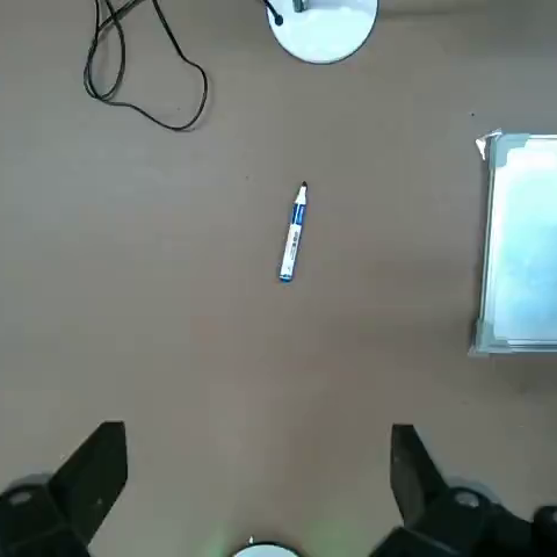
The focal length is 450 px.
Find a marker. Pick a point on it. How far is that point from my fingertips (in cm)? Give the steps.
Where the fingertips would meet: at (261, 431), depth: about 15.6 cm
Marker: at (299, 205), depth: about 60.4 cm
Forward = object depth - fingertip depth = 60.4 - 15.6 = 44.8 cm
Right of the fingertips: about 2.8 cm
Down from the fingertips: about -15.6 cm
Straight-line distance = sqrt(forward^2 + right^2 + down^2) = sqrt(44.8^2 + 2.8^2 + (-15.6)^2) = 47.5 cm
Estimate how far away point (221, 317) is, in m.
0.641
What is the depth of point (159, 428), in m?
0.669
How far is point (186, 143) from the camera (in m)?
0.603
